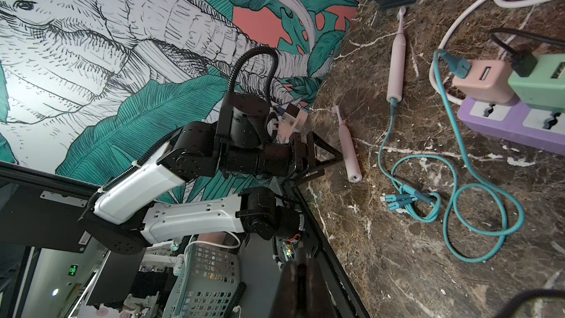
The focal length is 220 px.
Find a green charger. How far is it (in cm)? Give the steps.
Position in the image: (547, 89)
Edges: (558, 54), (558, 111)
Size in pixels = 111 - 54 = 57 px
Physical size ~ 4.5 cm
Depth = focal length * physical size / size in pixels = 220 * 4.5 / 57 = 17.4 cm
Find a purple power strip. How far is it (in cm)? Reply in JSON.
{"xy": [508, 124], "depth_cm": 21.2}
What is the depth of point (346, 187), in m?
0.431
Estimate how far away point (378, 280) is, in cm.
30.8
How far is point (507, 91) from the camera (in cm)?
20.1
